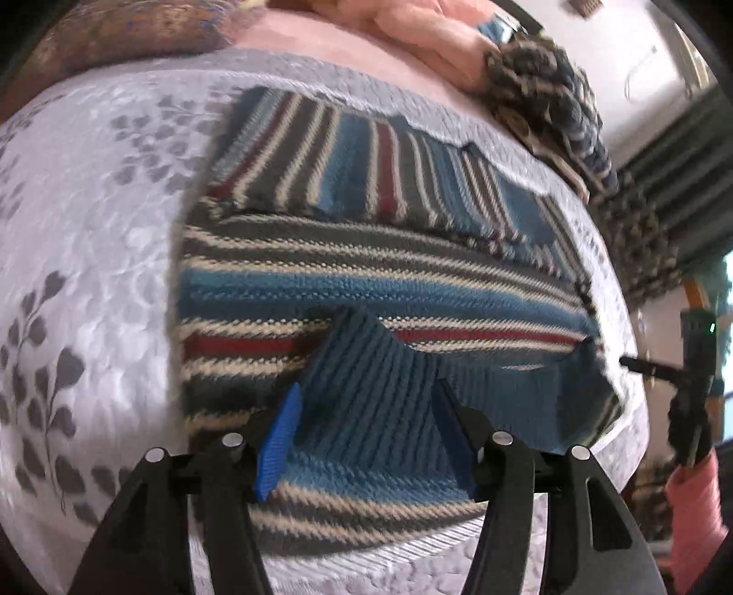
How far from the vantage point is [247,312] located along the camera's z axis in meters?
0.146

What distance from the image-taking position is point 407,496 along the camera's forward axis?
0.137 m

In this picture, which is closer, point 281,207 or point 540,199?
point 281,207

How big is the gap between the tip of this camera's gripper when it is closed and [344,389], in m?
0.025

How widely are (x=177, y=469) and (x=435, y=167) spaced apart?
309 millimetres

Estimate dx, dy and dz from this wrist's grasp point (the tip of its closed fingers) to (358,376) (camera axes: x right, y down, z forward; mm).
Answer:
(-4, 2, 27)

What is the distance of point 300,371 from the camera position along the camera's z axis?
14.9 cm

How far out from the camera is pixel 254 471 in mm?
65

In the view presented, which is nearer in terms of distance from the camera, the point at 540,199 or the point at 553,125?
the point at 540,199

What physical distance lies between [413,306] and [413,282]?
0.020m

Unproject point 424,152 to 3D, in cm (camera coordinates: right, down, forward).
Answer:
(6.4, -17.2, 26.4)

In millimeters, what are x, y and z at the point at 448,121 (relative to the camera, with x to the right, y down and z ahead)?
(148, -340, 402)

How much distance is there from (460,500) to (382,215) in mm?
211

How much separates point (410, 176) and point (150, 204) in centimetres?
21.8

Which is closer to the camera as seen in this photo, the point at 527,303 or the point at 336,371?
the point at 336,371

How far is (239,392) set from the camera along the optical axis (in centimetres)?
12.9

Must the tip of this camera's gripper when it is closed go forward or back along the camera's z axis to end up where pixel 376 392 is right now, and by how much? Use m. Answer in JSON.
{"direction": "forward", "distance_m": 0.027}

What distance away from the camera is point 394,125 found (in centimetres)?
29.0

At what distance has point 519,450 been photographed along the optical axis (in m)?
0.067

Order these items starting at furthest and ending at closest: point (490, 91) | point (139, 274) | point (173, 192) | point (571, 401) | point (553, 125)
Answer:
1. point (490, 91)
2. point (553, 125)
3. point (571, 401)
4. point (173, 192)
5. point (139, 274)

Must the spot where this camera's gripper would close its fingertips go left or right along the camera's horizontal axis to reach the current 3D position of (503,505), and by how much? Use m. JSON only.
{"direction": "right", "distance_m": 0.033}

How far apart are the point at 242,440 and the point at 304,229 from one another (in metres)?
0.146

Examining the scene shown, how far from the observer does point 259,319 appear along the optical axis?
14.8 cm

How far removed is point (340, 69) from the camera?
1.111 ft

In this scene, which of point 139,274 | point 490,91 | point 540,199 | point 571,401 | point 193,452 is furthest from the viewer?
point 490,91

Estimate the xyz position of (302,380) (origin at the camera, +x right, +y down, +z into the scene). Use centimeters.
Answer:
(-3.4, 3.7, 14.5)

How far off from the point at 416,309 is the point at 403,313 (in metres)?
0.012
